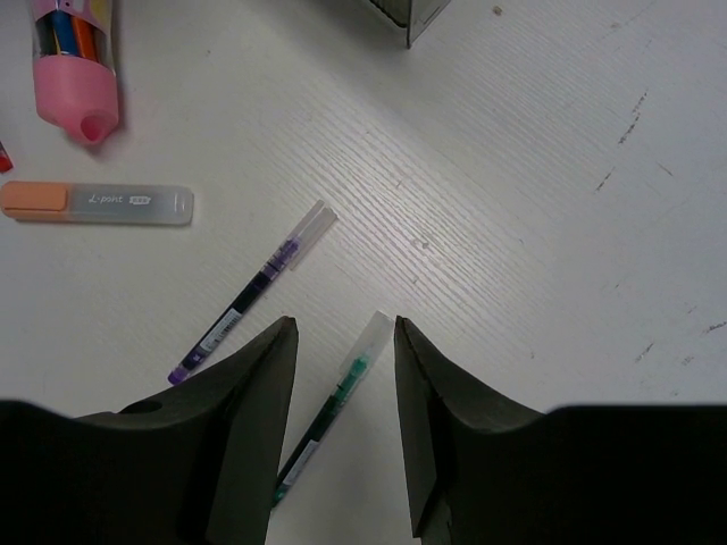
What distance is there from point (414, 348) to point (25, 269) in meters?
0.284

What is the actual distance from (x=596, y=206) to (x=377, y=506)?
0.726 ft

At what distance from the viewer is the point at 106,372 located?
272mm

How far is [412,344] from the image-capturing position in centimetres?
11.7

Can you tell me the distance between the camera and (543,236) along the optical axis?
266 mm

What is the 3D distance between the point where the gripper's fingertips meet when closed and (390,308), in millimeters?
120

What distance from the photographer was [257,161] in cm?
27.9

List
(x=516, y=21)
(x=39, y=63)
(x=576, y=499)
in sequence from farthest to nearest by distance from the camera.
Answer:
1. (x=516, y=21)
2. (x=39, y=63)
3. (x=576, y=499)

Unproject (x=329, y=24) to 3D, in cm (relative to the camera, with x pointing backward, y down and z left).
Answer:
(-28.4, -16.4, 2.2)

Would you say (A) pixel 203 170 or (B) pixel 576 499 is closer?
(B) pixel 576 499

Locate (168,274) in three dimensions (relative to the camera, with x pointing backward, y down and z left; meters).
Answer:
(-0.275, -0.003, 0.121)

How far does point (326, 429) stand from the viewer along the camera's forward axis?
10.26 inches

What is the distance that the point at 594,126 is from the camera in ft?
0.888

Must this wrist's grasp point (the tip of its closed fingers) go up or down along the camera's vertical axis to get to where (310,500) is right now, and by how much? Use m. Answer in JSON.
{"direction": "down", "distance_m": 0.113}

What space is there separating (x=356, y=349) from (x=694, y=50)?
0.277 meters

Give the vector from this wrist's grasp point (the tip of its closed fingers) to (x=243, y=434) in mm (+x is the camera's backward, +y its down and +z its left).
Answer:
(66, 13, 16)

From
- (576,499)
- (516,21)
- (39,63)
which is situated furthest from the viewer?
(516,21)

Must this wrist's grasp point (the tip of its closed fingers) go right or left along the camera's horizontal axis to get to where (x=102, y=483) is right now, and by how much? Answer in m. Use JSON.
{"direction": "left", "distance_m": 0.020}

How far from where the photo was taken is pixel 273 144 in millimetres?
279

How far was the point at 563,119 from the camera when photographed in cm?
27.2

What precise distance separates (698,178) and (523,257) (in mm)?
116

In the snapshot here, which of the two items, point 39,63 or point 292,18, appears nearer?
point 39,63

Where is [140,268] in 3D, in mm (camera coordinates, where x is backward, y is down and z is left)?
(-277, -7, 140)

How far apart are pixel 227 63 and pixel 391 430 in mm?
252

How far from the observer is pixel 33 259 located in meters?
0.280

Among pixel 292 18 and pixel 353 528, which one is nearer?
pixel 353 528

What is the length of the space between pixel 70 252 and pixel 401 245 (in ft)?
0.686
